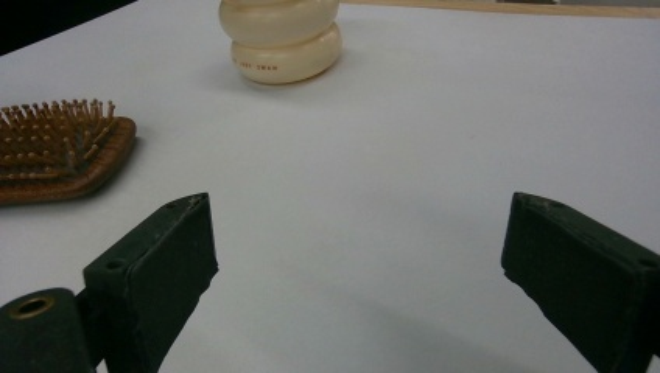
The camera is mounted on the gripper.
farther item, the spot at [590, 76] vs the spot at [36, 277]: spot at [590, 76]
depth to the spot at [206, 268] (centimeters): 8.9
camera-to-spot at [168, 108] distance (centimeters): 29.8
